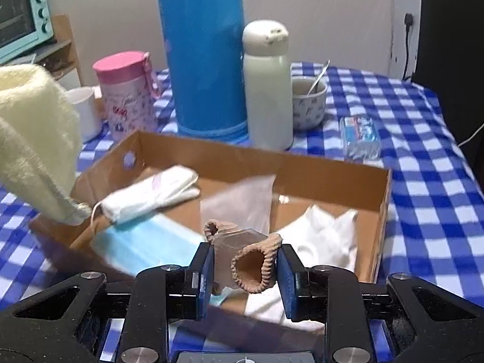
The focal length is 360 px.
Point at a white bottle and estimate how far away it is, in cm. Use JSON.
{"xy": [266, 39], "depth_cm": 44.6}
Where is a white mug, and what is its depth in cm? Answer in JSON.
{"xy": [83, 96], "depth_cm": 59.6}
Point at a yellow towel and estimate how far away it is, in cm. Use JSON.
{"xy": [22, 137], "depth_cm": 22.2}
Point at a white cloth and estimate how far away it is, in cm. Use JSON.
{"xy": [319, 238], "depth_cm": 33.2}
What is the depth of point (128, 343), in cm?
6.1
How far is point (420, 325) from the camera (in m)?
0.063
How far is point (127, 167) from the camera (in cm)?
47.9
